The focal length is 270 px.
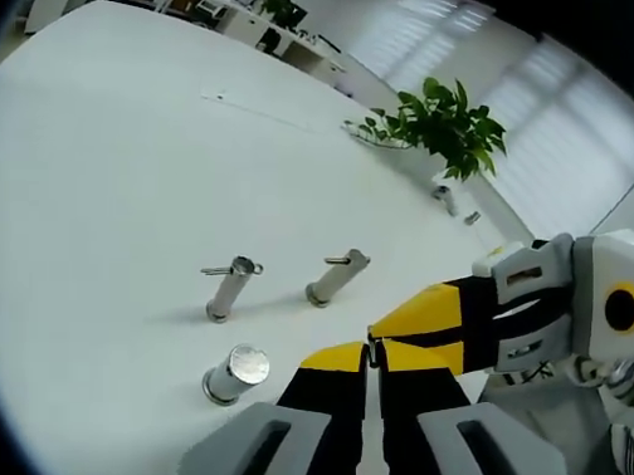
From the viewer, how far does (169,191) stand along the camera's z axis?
223 mm

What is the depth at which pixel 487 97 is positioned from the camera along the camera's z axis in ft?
6.528

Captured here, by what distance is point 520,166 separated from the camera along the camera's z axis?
180.8cm

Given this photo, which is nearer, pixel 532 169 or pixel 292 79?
pixel 292 79

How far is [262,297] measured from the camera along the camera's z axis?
0.713 feet

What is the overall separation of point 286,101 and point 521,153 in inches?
90.10

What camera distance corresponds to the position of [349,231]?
365mm

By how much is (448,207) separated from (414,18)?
346.0 centimetres

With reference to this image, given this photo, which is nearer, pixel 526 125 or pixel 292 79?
pixel 292 79

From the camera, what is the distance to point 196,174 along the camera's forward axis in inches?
10.26

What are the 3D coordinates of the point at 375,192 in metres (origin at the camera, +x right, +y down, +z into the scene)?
(0.118, -0.091, 0.528)

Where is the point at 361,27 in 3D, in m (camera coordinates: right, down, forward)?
(0.519, -3.299, 3.188)

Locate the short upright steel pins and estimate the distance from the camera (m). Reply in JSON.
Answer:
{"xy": [227, 292], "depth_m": 0.159}

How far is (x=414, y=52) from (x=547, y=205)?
2427 mm

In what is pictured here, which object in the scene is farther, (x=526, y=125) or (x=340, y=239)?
(x=526, y=125)

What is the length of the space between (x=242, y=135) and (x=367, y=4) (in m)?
4.715

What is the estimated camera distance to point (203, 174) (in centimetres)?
26.7

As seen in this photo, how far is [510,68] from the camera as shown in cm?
177.2
